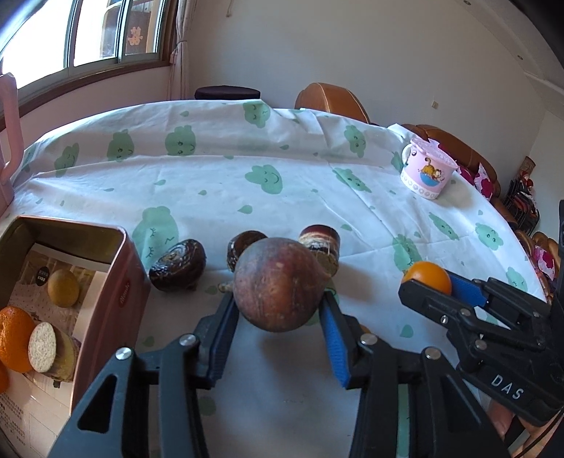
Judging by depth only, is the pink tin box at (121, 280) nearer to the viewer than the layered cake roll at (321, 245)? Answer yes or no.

yes

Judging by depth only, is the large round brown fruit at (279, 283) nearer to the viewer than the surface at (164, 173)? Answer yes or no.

yes

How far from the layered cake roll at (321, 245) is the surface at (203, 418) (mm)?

My estimate is 132 mm.

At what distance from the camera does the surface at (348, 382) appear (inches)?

About 2.4 in.

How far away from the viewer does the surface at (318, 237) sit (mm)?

I'd estimate 157 mm.

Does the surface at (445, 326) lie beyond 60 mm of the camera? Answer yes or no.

yes

